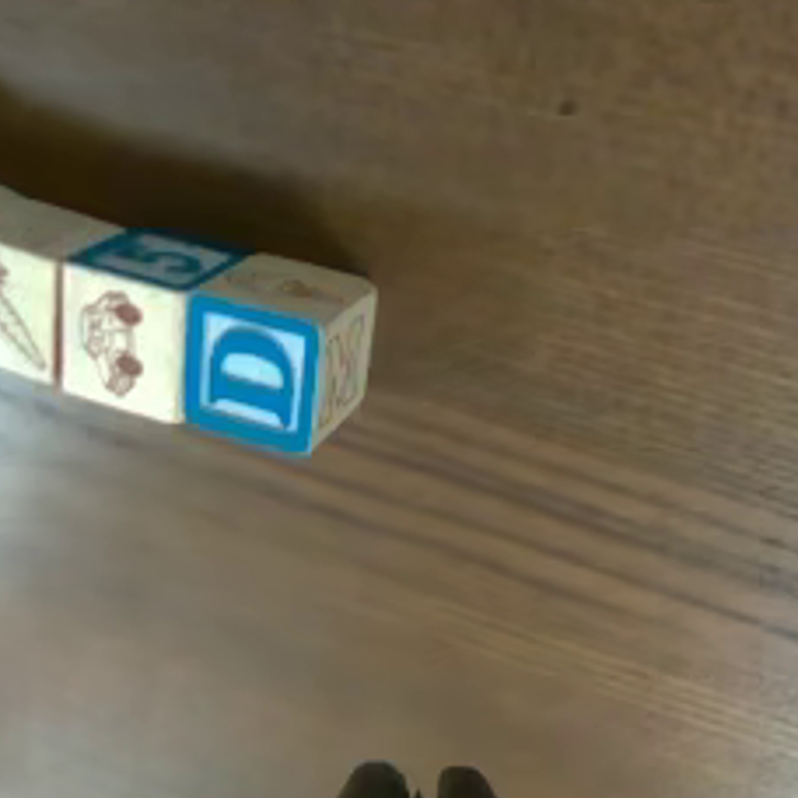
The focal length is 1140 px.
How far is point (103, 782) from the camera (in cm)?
33.9
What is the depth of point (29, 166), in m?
0.27
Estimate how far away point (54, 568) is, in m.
0.31
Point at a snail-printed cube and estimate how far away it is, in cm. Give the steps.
Position in the image: (288, 309)
Edge pixels: (262, 445), (291, 261)
Size in the image = sqrt((291 - 262)**2 + (445 - 261)**2) = 186 px
Actual size ~ 4.0 cm
Distance from the camera = focal length * actual size / size in the image = 1140 * 4.0 / 186 = 24.5 cm
